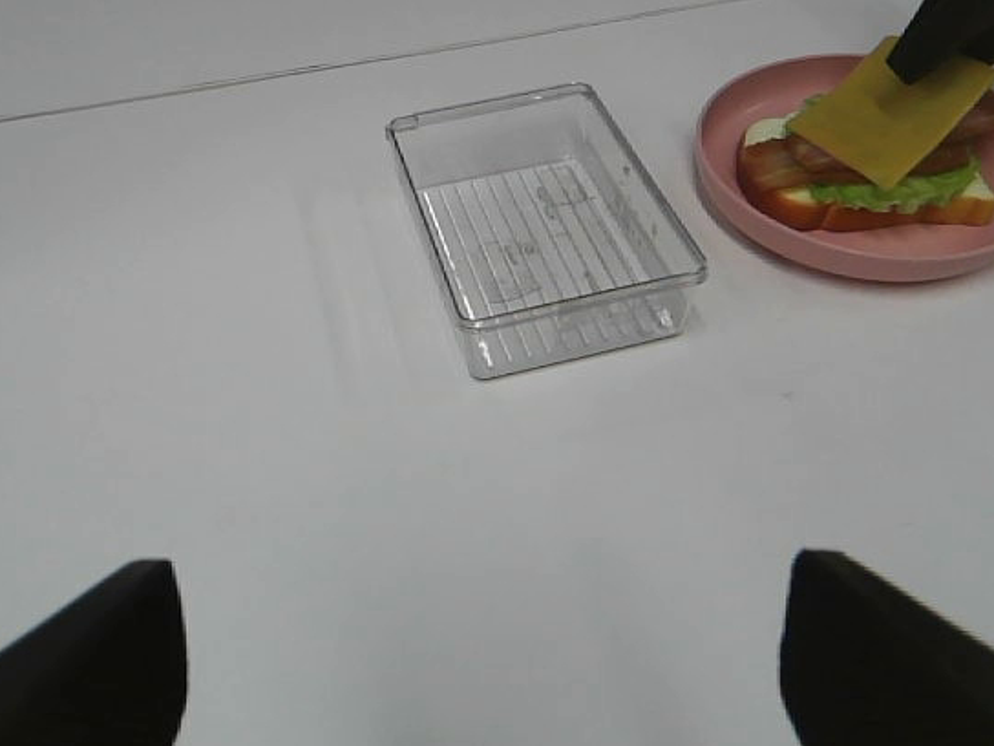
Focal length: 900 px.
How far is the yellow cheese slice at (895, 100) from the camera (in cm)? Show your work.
Physical size ~ 6.5 cm
Edges: (859, 62), (937, 145)
Size in pixels = sqrt((937 - 859)**2 + (145 - 62)**2) = 114 px
Depth = focal length * physical size / size in pixels = 900 * 6.5 / 114 = 51.3 cm
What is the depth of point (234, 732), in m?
0.359
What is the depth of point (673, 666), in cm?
37.1
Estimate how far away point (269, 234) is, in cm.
56.2
